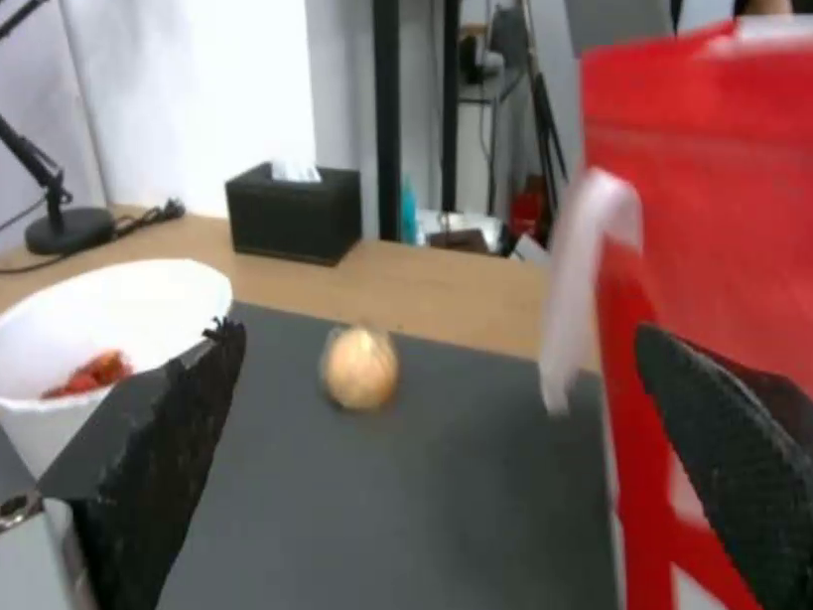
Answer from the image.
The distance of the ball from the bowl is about 0.311 m.
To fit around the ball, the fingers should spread 0.084 m.
